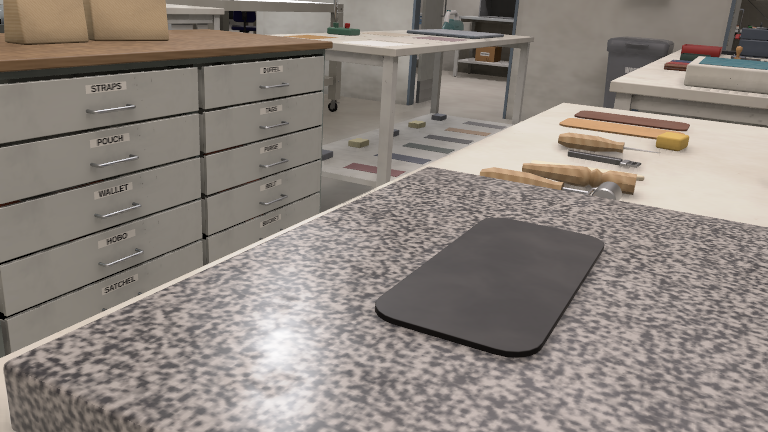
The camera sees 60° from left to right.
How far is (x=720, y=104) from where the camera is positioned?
6.697ft

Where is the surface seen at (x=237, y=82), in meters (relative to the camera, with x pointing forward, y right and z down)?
(2.037, -0.447, -0.408)

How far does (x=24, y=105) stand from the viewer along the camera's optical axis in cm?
143.7

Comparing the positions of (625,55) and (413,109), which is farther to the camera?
(413,109)

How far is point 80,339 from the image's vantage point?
341 millimetres

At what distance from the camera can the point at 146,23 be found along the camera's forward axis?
6.508 feet

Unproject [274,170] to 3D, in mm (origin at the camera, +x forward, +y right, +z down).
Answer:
(2298, -377, -157)

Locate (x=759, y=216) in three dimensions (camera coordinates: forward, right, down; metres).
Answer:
(0.770, 0.433, 0.001)

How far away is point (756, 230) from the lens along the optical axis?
0.585 metres

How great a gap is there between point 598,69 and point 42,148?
5.521 m

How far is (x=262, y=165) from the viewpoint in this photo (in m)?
2.212

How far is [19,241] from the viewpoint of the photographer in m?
1.490

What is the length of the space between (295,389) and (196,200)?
1.762 meters

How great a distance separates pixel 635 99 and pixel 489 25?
861.0cm

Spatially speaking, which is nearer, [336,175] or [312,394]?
[312,394]

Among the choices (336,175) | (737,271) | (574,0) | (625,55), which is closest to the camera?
(737,271)

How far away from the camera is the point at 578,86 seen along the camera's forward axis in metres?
6.259

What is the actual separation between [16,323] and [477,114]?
574.5 centimetres

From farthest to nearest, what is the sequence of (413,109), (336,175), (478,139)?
(413,109) → (478,139) → (336,175)

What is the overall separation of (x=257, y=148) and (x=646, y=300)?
1875 mm

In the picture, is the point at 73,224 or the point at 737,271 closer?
the point at 737,271

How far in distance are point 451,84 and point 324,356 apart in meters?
9.025

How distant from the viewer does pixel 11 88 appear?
1404 millimetres
